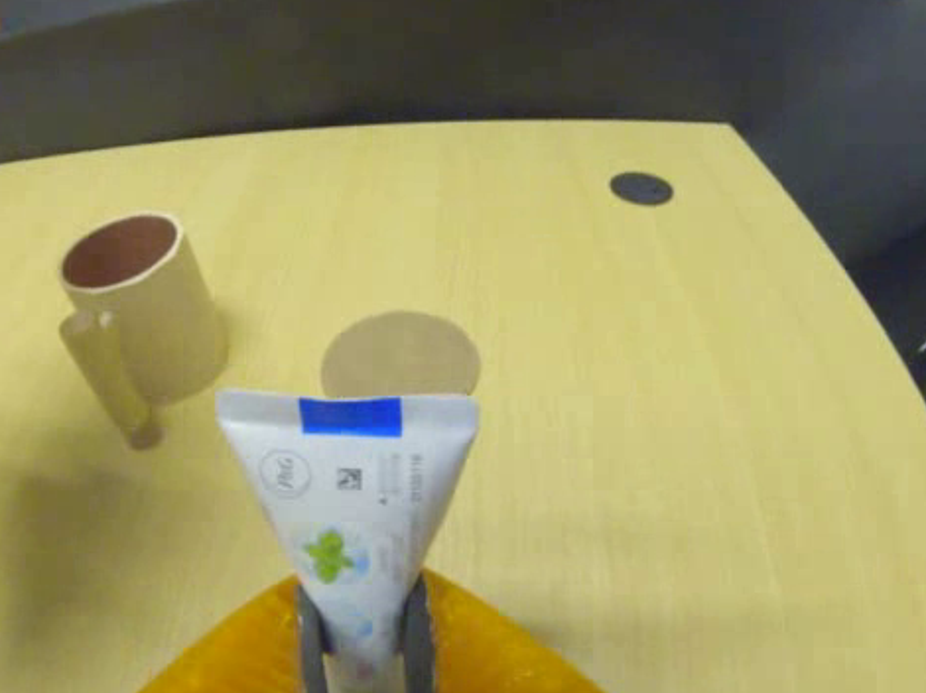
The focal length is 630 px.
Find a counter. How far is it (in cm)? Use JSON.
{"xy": [690, 461], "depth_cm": 28.5}
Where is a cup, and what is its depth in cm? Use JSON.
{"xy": [146, 302], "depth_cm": 29.9}
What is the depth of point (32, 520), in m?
0.286
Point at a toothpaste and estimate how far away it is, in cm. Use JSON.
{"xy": [345, 510], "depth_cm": 11.4}
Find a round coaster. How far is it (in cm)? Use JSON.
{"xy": [402, 351], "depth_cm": 36.4}
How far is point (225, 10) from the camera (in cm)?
53.7
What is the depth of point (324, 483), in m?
0.113
